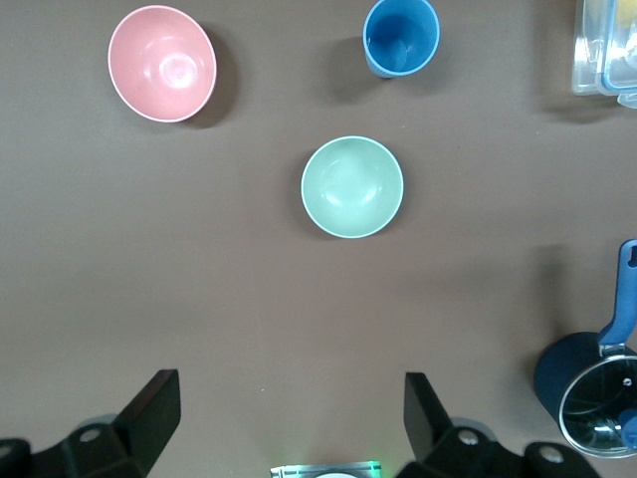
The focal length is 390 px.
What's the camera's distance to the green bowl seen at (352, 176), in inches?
~21.9 inches.

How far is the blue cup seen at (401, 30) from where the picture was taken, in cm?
~49.0 centimeters.

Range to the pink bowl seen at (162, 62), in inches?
~20.5 inches.

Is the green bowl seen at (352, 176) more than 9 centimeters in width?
Yep.

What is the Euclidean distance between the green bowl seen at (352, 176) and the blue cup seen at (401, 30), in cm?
~19.8 centimeters.

